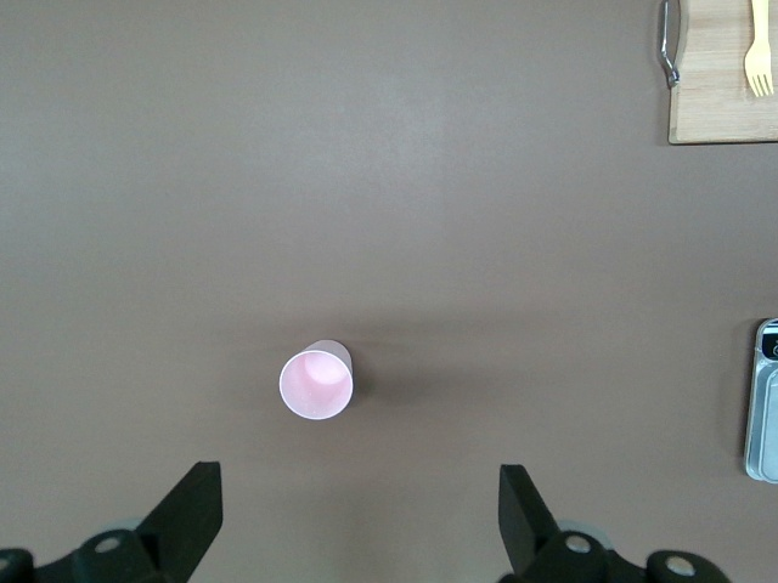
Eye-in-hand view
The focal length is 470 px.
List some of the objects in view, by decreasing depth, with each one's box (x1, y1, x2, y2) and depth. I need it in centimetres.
white cup: [280, 340, 354, 420]; 56.7 cm
wooden tray: [669, 0, 778, 143]; 51.3 cm

